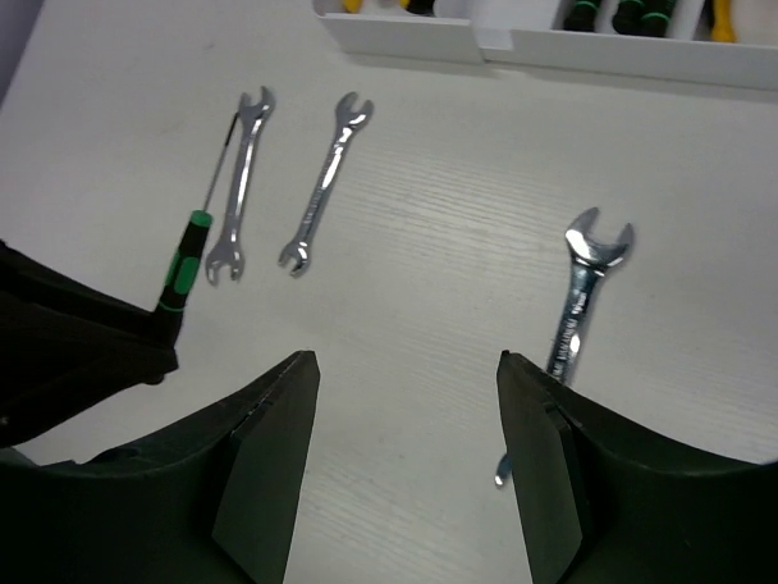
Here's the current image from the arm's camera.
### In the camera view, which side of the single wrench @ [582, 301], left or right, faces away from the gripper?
Right.

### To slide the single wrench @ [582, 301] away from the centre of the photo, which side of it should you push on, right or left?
Left.

